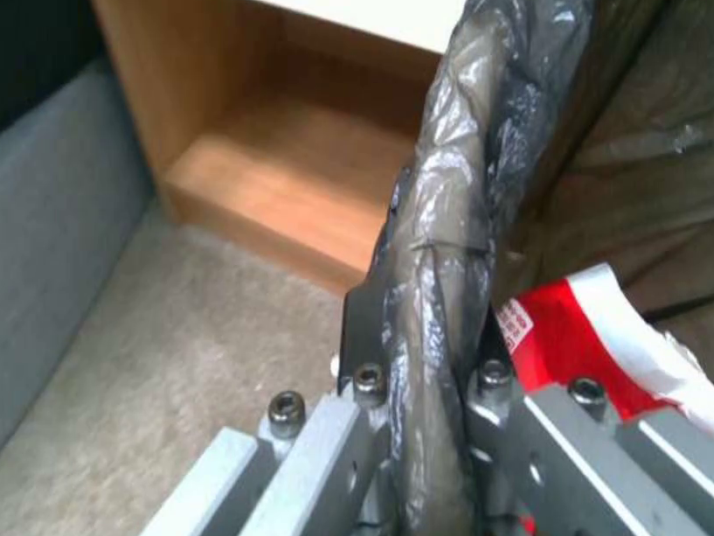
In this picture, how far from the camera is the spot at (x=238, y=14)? 62.8 cm, roughly.
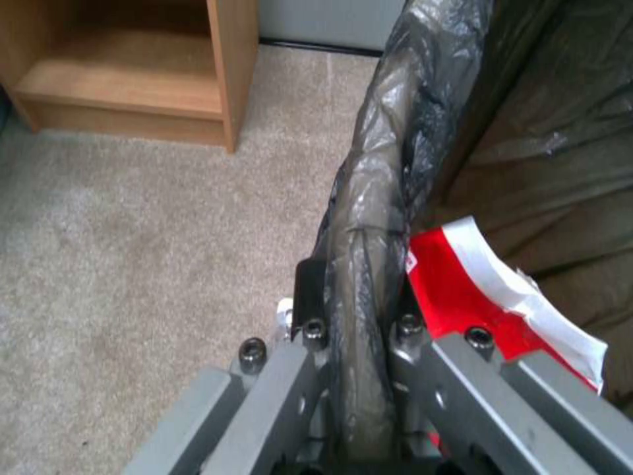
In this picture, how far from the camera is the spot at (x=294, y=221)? 59.3 cm, roughly.
